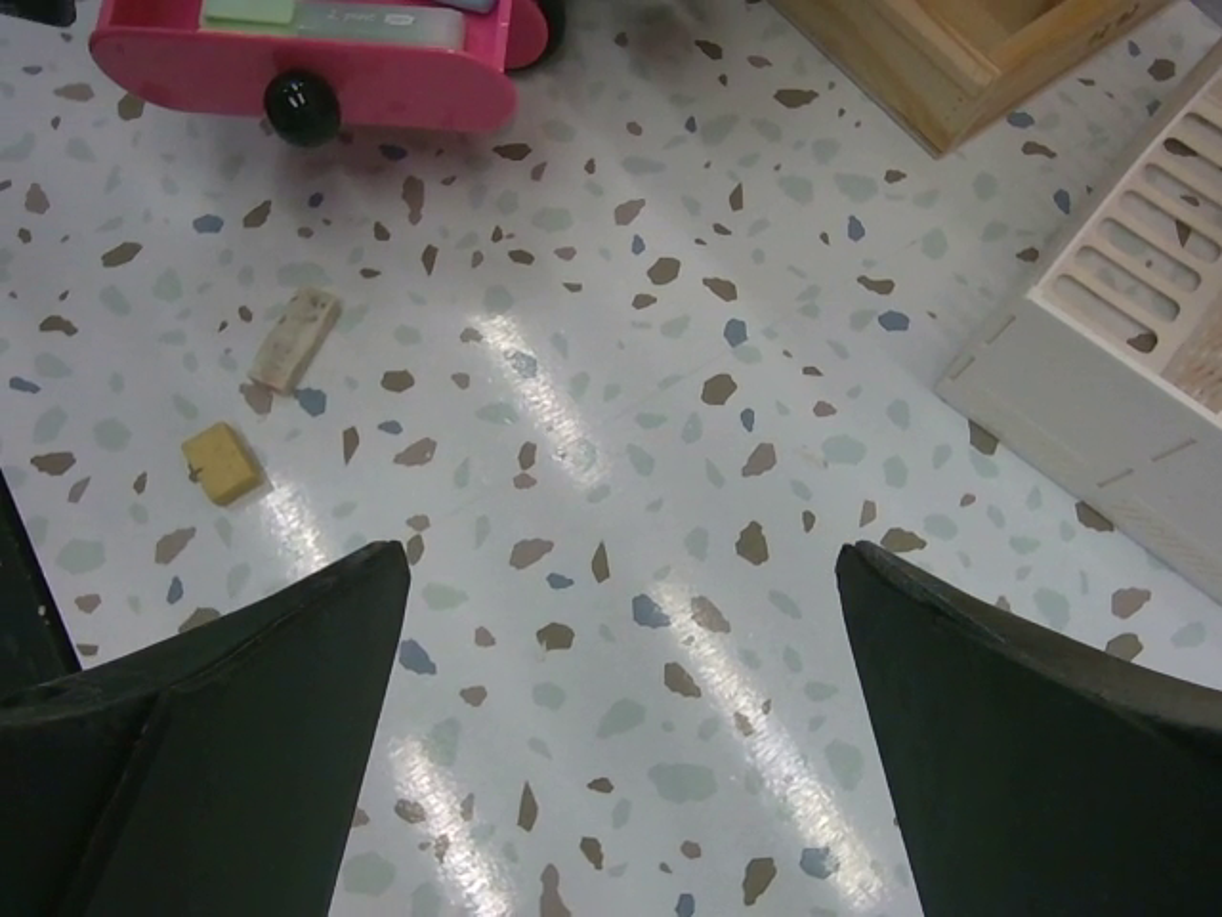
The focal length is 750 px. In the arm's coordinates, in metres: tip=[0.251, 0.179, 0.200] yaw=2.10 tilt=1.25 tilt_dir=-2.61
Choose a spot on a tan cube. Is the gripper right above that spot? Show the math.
Tan cube: pixel (222, 467)
Spot straight below the gripper: (617, 668)
Gap right in the image ≈ -0.179 m
Gap up in the image ≈ 0.085 m
Image right, in the arm's axes = (cos(yaw), sin(yaw)) = (cos(2.10), sin(2.10)) = (-0.505, 0.863)
Image up, in the arm's axes = (-sin(yaw), cos(yaw)) = (-0.863, -0.505)
Move = gap right · image right + gap up · image up = -0.179 · (-0.505, 0.863) + 0.085 · (-0.863, -0.505) = (0.017, -0.197) m
New position = tip + move = (0.251, 0.179) + (0.017, -0.197) = (0.268, -0.018) m
Distance to move = √(0.017² + (-0.197)²) = 0.198 m
Lined up (within 0.02 m)? 0.198 ≥ 0.02, so no
